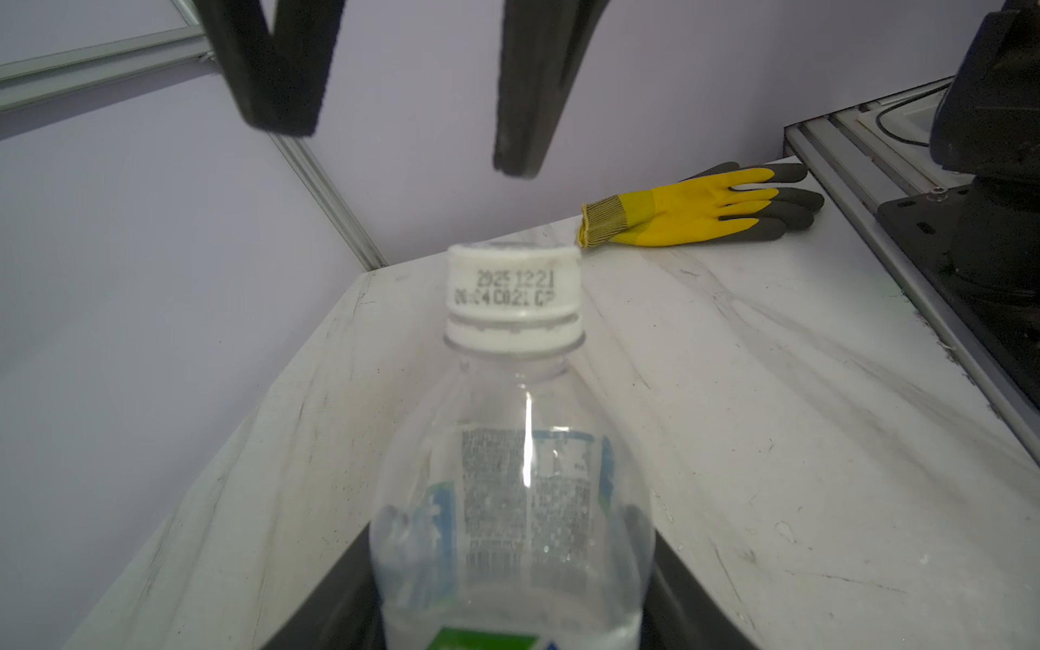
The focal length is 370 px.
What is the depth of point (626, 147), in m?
0.534
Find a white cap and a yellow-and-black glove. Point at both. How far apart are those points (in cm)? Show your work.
White cap: pixel (514, 285), depth ~ 7.1 cm
Yellow-and-black glove: pixel (691, 210), depth ~ 40.2 cm
Gap across the image ~ 22.4 cm
Depth gap = 40.2 - 7.1 = 33.1 cm
Distance = sqrt(gap across the image**2 + depth gap**2) = sqrt(22.4**2 + 33.1**2) = 40.0 cm
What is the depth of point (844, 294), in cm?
28.1
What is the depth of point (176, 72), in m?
0.510
